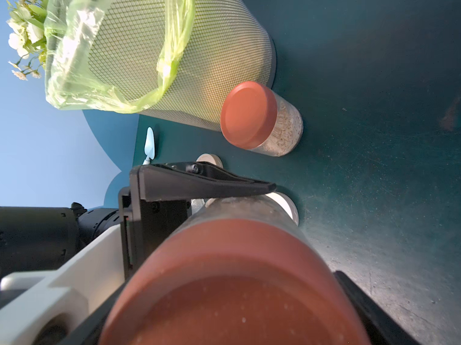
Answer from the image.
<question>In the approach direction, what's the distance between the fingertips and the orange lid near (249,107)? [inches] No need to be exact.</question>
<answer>8 in</answer>
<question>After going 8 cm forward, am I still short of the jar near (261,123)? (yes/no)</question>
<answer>yes</answer>
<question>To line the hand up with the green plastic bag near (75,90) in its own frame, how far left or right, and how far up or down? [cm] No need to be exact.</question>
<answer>left by 15 cm, up by 6 cm</answer>
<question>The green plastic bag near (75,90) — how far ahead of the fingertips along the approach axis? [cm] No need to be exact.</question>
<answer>15 cm</answer>
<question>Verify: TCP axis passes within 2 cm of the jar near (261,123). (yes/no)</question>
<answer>no</answer>
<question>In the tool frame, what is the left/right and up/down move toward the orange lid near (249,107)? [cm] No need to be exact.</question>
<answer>right by 2 cm, up by 4 cm</answer>
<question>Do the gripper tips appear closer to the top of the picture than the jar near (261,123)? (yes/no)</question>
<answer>no</answer>
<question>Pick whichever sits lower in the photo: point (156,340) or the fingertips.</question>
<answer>point (156,340)</answer>
